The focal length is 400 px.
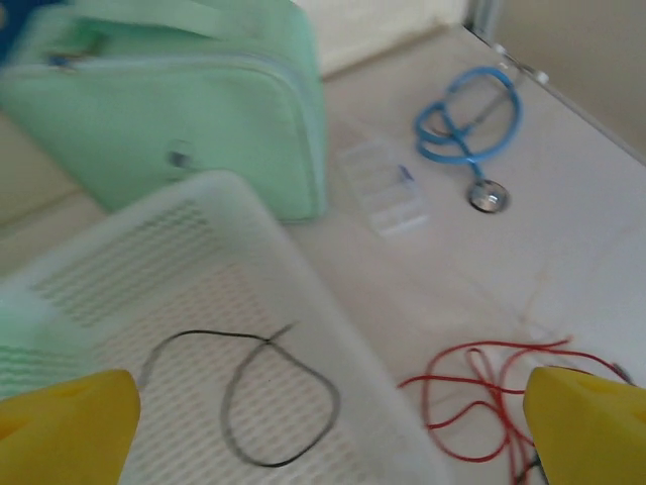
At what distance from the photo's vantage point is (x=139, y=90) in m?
0.30

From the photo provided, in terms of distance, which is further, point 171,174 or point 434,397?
point 171,174

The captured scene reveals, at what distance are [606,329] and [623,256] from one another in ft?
0.29

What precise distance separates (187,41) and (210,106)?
4.8 cm

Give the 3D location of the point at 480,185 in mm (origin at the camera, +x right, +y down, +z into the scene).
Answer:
(186, -67, 468)

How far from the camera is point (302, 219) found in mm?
457

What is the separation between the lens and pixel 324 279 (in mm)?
433

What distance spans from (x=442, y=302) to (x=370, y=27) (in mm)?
420

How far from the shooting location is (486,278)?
41.7 cm

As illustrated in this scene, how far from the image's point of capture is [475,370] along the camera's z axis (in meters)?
0.37

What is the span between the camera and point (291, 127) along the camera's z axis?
329mm

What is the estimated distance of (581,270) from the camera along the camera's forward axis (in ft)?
1.35

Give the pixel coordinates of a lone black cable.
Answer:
(333, 405)

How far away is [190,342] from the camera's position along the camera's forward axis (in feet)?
1.33

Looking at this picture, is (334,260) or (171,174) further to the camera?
(334,260)

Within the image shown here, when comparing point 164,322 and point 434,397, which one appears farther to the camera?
point 164,322

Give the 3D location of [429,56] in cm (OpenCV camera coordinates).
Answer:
(16.1, -28.1, 59.8)

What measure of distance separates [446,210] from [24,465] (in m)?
0.45
